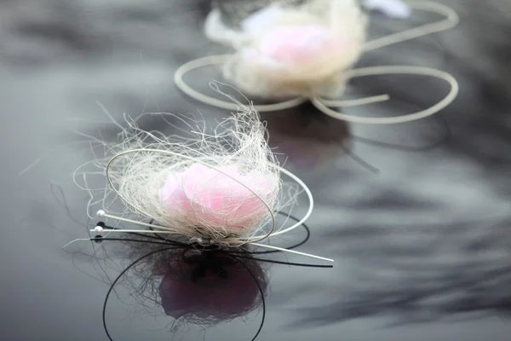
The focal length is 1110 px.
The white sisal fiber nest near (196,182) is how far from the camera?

40.2 cm

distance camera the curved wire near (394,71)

55.0 cm

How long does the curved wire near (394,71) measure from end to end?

6.9 cm

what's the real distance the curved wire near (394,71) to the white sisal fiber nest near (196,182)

18.1 cm

